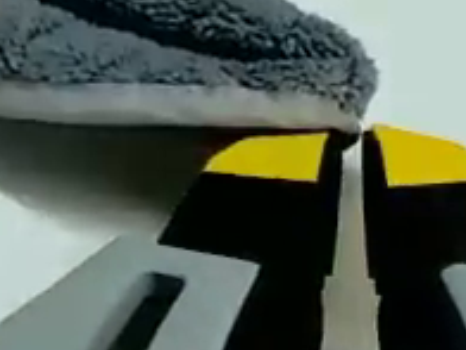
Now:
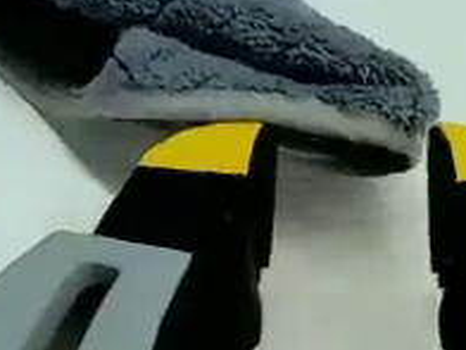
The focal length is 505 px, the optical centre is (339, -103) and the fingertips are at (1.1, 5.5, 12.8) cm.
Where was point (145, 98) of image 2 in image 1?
[27, 93]
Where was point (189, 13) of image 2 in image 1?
out of view
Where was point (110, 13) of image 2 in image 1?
out of view
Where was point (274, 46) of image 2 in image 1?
[179, 15]
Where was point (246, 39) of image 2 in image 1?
[143, 6]
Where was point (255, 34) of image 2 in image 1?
[155, 0]
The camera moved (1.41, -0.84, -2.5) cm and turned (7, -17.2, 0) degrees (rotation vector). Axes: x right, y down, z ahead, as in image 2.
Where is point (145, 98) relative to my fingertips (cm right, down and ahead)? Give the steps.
Match in image 1: (27, 93)
Lens distortion: too large to triangulate
Depth ~ 11.6 cm
Right of the camera ~ -5.0 cm
Down from the camera ~ 5.2 cm
Offset = (right, down, depth) - fingertips = (-5.0, 5.2, 11.6) - (1.1, 5.5, 12.8) = (-6.1, -0.3, -1.2) cm
Between the fingers? no
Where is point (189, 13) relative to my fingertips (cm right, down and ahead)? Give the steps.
Match in image 1: out of view, so can't triangulate
Depth ~ 14.0 cm
Right of the camera ~ -4.4 cm
Down from the camera ~ 3.4 cm
Offset = (right, down, depth) - fingertips = (-4.4, 3.4, 14.0) - (1.1, 5.5, 12.8) = (-5.5, -2.1, 1.2) cm
Between the fingers? no
